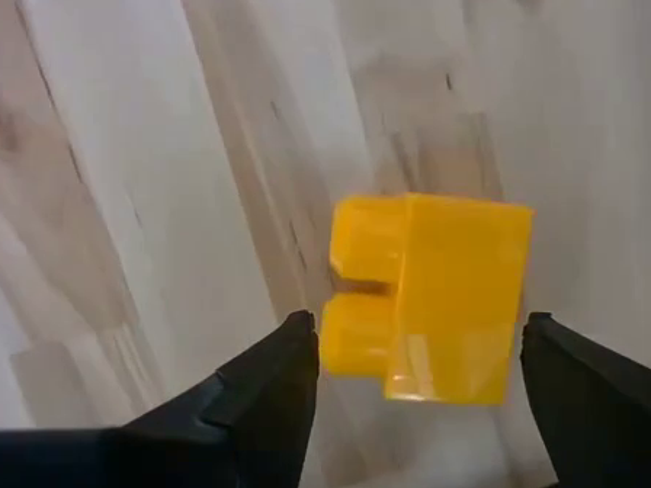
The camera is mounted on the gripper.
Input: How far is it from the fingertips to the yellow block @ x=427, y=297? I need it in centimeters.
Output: 2.9 cm
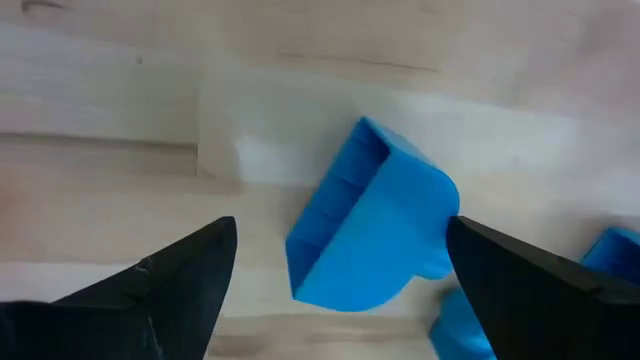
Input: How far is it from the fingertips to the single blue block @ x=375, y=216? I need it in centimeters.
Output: 1.1 cm
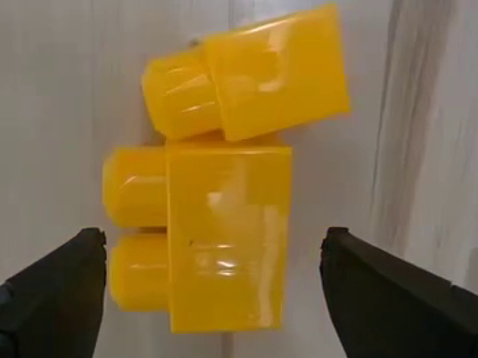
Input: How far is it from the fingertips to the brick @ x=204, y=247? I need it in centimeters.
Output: 2.9 cm
